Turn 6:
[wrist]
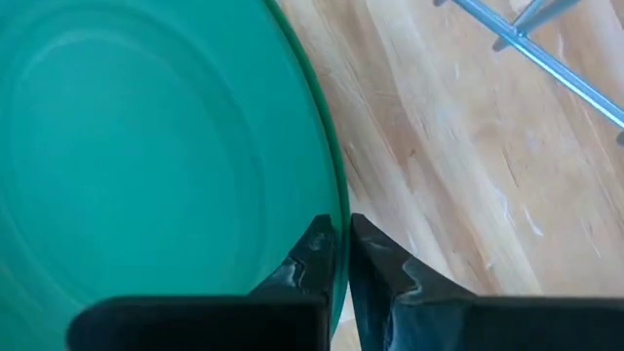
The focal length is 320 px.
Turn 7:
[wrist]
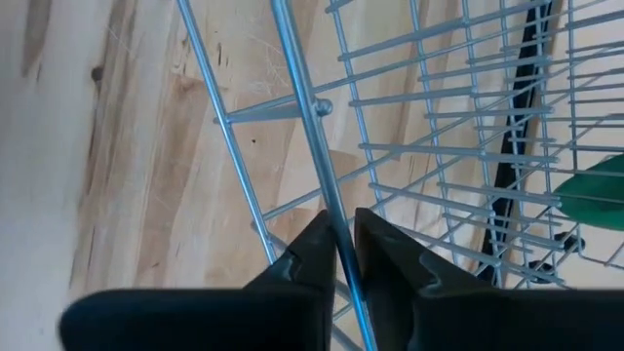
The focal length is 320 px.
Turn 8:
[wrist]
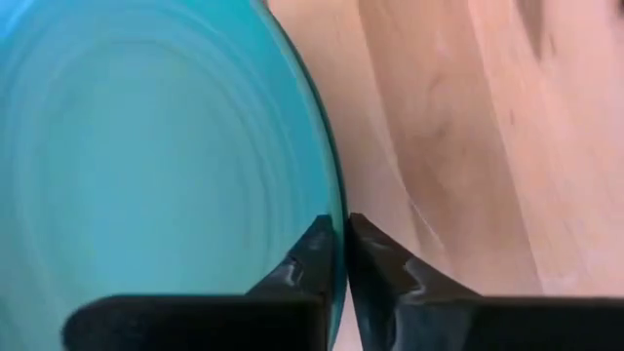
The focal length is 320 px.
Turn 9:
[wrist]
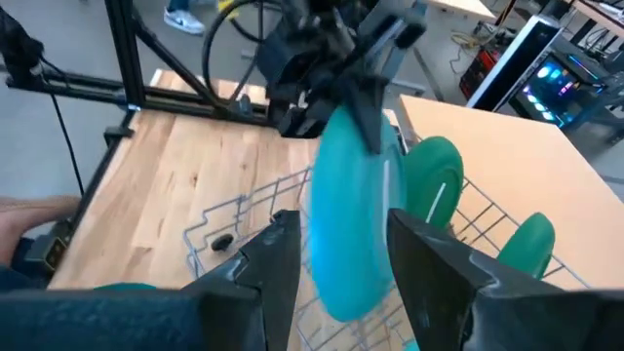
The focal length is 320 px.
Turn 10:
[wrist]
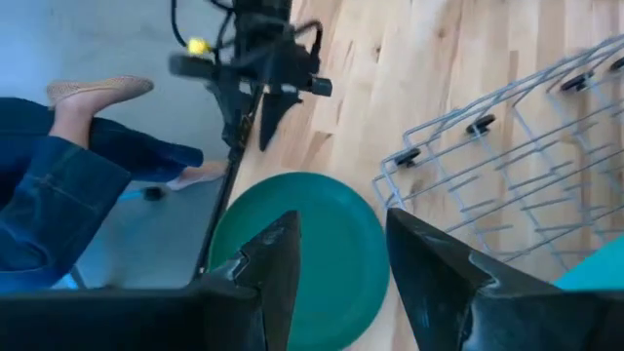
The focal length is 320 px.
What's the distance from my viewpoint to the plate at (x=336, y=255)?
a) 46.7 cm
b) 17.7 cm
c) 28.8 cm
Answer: a)
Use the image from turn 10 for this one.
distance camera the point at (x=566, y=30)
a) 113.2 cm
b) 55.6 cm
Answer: b)
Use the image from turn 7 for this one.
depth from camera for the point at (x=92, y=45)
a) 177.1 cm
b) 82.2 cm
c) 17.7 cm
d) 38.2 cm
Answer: c)
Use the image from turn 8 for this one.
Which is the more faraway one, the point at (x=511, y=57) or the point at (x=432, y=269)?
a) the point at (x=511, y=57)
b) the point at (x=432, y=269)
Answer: a)
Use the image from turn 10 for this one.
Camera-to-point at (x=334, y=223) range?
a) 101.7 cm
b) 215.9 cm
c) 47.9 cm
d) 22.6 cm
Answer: c)
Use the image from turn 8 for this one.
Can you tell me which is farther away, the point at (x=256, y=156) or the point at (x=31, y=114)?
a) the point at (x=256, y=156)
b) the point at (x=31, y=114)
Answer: b)
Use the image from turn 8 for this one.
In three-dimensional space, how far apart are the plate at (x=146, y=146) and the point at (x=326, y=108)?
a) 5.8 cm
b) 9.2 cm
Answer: b)
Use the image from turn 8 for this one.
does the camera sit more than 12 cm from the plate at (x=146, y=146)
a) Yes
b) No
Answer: a)
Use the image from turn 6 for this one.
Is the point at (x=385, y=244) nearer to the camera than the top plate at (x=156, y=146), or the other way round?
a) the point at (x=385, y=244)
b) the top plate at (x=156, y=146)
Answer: a)
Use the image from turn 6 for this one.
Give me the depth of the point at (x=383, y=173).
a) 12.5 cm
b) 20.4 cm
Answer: b)
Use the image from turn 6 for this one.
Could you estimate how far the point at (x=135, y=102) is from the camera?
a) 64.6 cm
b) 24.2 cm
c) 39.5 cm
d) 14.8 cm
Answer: d)
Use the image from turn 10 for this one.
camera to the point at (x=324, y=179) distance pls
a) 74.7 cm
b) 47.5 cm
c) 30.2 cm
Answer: b)
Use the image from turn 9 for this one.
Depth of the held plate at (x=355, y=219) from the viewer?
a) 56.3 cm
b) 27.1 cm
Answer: b)
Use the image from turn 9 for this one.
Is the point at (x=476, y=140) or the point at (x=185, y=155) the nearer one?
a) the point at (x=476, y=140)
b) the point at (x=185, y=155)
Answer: b)
